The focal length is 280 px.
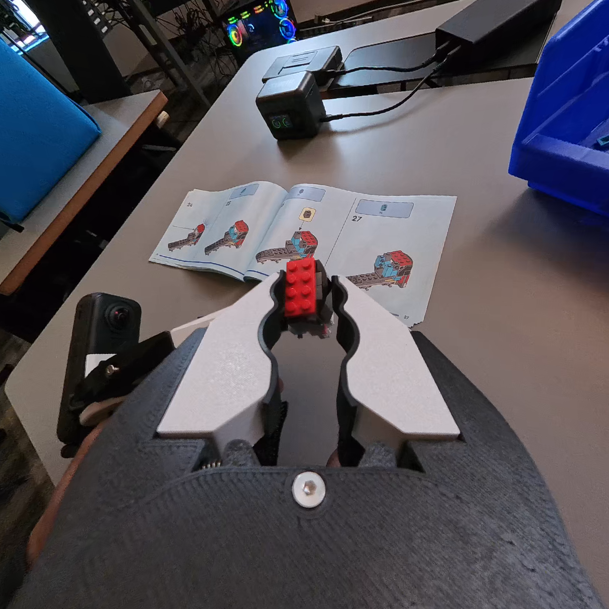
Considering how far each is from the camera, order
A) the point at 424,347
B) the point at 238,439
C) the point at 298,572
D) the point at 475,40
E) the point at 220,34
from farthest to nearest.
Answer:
the point at 220,34 → the point at 475,40 → the point at 424,347 → the point at 238,439 → the point at 298,572

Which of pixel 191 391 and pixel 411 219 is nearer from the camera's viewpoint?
pixel 191 391

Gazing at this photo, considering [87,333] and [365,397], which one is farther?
[87,333]

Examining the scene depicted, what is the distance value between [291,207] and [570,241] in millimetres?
242

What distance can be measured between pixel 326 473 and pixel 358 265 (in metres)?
0.224

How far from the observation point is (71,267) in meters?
1.061

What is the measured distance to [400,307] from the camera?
0.748 feet

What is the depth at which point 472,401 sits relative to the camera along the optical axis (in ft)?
0.235

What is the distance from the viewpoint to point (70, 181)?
2.808 feet

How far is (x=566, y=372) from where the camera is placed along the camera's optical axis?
0.552 feet

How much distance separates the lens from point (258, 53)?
1.863ft

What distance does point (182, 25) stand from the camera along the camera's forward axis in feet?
7.061

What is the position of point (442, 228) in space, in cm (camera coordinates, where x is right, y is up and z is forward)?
(12.4, 6.7, 24.1)

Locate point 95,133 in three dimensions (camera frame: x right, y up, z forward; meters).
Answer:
(-0.679, 0.557, 0.909)

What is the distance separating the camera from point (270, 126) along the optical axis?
0.383 metres

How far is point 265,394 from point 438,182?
0.275 metres

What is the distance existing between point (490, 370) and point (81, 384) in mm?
260
